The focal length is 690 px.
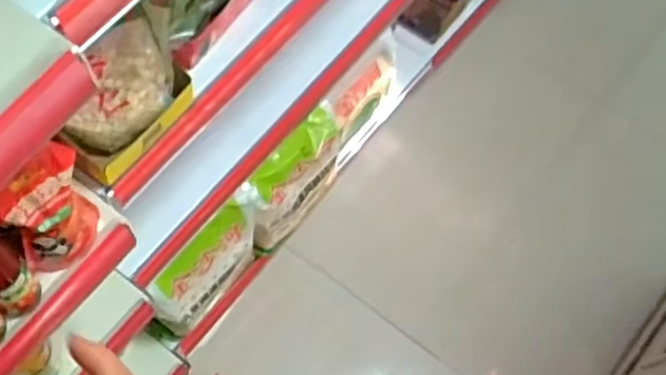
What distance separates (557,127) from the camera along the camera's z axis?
2108 millimetres

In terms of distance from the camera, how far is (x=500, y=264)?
88.53 inches

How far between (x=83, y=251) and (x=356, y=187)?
1.720 m

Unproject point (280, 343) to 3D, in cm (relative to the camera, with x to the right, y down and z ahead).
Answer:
(-13.7, 40.0, 173.2)

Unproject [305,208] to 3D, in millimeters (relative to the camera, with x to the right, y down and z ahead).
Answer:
(-63, 46, 1433)

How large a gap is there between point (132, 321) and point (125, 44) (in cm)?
48.5

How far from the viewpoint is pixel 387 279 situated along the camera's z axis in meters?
2.503

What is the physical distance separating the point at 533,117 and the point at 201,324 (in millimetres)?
1213

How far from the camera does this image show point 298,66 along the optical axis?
1.342m

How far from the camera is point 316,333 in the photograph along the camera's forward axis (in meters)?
1.698

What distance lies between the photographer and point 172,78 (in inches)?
31.20

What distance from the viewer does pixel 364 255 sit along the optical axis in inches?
99.43

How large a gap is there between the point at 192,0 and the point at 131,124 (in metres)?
0.181

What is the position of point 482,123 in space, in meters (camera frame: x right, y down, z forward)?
(0.419, -0.177, 2.208)

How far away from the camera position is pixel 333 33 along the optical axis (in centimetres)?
141.3

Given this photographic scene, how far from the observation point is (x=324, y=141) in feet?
4.573

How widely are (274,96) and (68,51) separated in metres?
0.814

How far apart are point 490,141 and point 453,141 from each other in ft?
0.363
